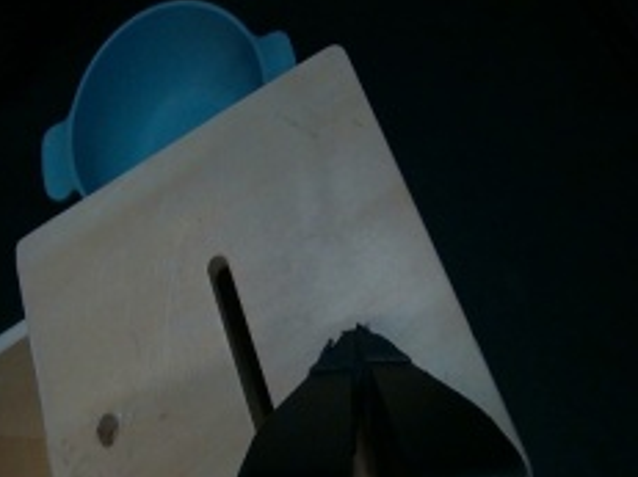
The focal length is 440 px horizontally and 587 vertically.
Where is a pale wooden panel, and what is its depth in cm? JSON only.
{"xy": [203, 423], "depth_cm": 14.9}
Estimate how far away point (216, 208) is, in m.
0.17
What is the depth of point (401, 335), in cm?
14.8
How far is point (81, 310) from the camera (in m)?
0.16
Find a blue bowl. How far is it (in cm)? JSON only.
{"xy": [161, 92], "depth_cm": 28.8}
